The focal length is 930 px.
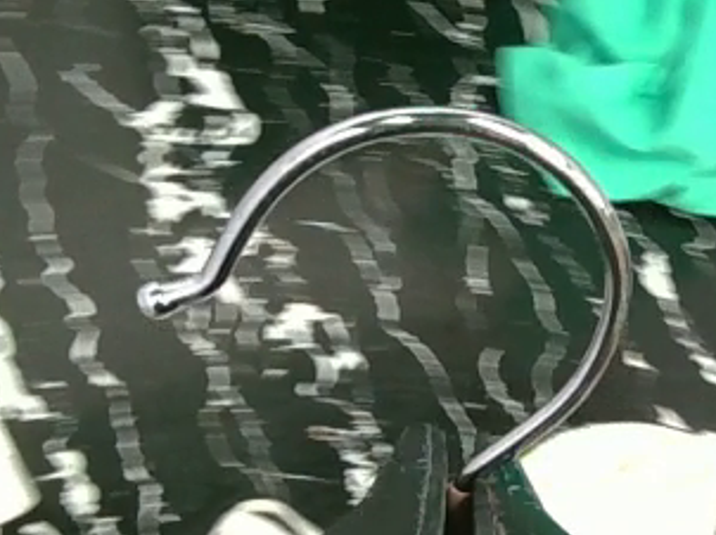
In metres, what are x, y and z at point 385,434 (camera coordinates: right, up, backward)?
(0.013, -0.076, -0.416)

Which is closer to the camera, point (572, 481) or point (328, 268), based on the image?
point (572, 481)

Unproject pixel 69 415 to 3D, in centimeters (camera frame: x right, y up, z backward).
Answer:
(-11.9, -6.3, -40.1)

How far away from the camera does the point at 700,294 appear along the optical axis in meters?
0.479

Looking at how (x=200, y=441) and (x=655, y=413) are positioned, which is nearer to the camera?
(x=200, y=441)

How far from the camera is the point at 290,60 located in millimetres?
510

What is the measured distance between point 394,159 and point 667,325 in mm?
167

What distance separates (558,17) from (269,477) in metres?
0.310

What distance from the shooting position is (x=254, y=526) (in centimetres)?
38.8

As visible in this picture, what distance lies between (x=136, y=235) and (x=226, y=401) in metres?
0.092

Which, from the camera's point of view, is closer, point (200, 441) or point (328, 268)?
point (200, 441)

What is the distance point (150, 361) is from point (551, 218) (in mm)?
215

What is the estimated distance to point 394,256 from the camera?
1.515 ft

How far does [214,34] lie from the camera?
51.0cm

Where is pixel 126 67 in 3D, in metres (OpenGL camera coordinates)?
(-0.114, 0.099, -0.490)

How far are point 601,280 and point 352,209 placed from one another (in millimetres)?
134

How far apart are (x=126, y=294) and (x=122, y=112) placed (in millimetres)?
100

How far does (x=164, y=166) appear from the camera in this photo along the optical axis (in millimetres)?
467

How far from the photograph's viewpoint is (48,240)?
1.439ft

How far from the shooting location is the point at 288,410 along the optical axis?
41.6 cm

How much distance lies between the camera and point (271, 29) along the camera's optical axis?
51.7cm
